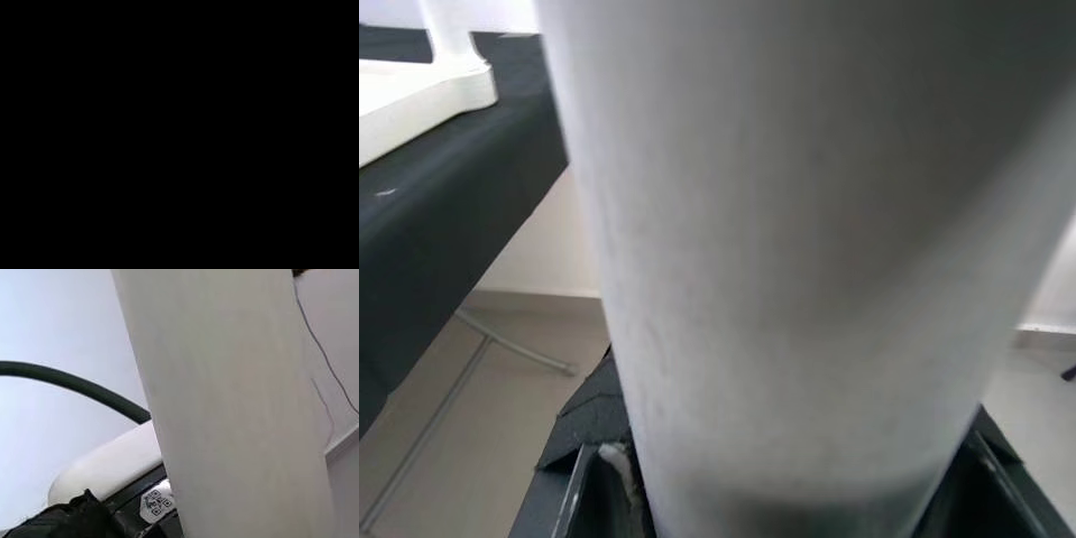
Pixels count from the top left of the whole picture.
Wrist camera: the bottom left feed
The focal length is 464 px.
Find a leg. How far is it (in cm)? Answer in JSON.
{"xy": [239, 457], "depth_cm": 7.7}
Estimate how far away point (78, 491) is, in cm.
11.5
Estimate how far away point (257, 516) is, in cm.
7.9
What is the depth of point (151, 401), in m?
0.080
